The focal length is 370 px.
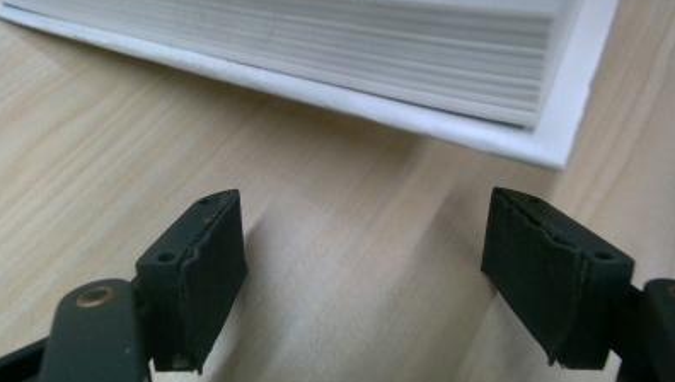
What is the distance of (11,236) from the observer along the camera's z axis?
11.0 centimetres

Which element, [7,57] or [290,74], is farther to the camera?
[7,57]

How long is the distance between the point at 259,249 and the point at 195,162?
0.039 meters

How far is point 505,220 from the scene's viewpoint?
0.275 feet

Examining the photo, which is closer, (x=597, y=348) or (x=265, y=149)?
(x=597, y=348)

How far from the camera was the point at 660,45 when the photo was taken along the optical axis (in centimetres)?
14.6

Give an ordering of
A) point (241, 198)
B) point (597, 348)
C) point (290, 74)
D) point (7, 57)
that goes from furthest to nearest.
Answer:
point (7, 57)
point (241, 198)
point (290, 74)
point (597, 348)

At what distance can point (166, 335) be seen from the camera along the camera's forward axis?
0.198ft

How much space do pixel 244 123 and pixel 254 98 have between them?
0.012 m

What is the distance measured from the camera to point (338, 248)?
0.111 m

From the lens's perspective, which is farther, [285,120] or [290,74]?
[285,120]

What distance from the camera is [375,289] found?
0.105 meters

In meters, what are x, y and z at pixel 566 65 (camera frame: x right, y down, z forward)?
(0.053, -0.029, 0.086)

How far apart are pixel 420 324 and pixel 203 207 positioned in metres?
0.065

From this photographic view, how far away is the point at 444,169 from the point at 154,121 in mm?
102

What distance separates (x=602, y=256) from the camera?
6.2 centimetres

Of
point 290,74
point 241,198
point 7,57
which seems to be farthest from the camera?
point 7,57

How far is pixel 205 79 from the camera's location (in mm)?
139

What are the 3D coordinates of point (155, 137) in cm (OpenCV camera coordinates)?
(-6.3, -1.9, 12.7)

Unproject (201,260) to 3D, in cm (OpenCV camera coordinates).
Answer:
(-2.5, 1.3, 6.6)

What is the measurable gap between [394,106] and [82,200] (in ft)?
0.336

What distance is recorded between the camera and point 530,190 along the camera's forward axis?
0.119m
